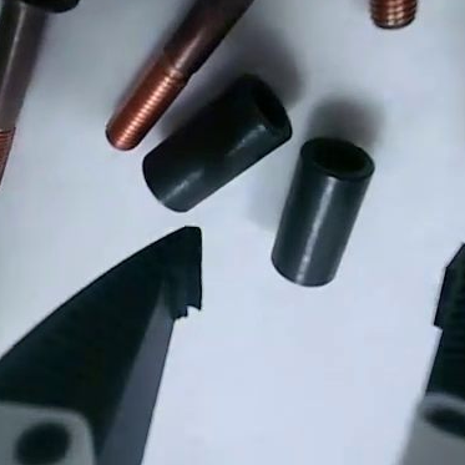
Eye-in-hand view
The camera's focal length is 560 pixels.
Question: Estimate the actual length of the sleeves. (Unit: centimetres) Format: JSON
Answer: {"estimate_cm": 3.8}

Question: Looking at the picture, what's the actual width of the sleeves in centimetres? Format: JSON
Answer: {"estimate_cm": 1.7}

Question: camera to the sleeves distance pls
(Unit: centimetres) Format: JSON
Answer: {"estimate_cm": 12.7}

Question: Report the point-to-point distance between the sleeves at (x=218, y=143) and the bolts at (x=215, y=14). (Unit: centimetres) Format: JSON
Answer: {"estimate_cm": 2.8}

